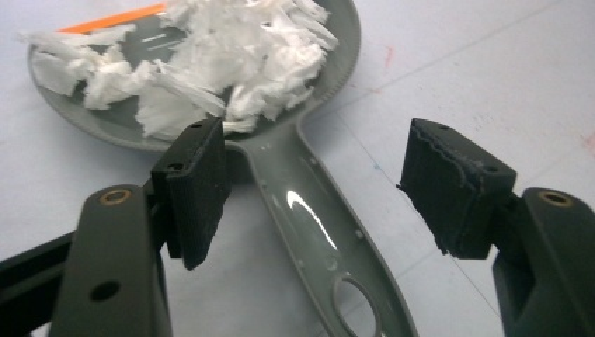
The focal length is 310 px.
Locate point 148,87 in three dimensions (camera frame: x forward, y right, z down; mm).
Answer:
(157, -77, -42)

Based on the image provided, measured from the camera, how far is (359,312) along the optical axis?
0.129m

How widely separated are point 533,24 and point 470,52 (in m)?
0.064

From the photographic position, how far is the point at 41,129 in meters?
0.164

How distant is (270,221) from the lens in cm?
14.8

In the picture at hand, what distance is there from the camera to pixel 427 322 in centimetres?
12.9

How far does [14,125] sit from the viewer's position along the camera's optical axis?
16.4cm

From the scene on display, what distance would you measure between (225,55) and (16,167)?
0.395ft

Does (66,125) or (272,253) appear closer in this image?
(272,253)

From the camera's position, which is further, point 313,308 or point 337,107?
point 337,107

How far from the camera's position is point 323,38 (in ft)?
0.596

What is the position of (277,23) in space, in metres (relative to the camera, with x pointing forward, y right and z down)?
(0.176, -0.012, -0.084)

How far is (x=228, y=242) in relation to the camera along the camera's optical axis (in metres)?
0.142

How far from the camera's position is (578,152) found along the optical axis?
0.563ft

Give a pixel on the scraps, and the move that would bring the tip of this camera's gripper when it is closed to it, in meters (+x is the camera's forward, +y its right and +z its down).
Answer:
(212, 63), offset (0.054, -0.050, -0.051)

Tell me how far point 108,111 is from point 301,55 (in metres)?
0.107

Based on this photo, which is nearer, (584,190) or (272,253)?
(272,253)
